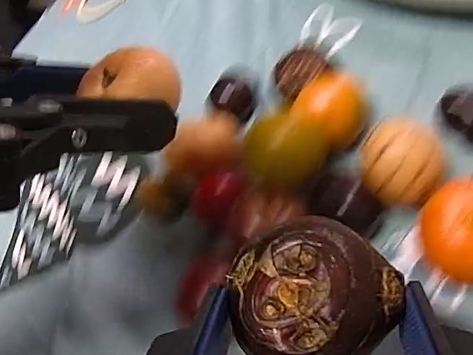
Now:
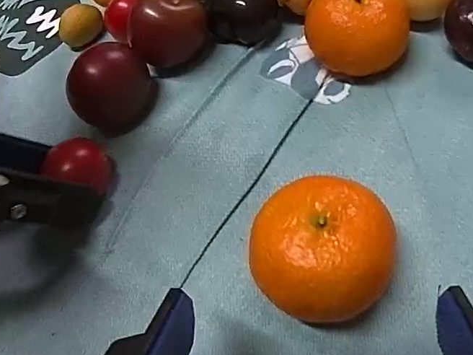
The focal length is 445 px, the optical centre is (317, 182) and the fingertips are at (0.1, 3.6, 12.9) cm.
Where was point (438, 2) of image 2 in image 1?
out of view
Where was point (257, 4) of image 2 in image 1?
[361, 205]
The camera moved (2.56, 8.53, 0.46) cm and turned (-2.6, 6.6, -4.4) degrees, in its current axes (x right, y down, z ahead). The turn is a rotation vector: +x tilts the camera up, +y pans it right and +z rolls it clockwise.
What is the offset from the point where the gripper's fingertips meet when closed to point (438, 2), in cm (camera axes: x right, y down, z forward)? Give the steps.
Same point in image 1: out of view, so can't triangulate
Depth by eye ≈ 18.2 cm
Right of the camera ≈ 5.4 cm
Down from the camera ≈ -8.0 cm
Offset = (right, down, depth) − fingertips = (5.4, -8.0, 18.2) − (0.1, 3.6, 12.9) = (5.3, -11.6, 5.3) cm
Between the fingers? no
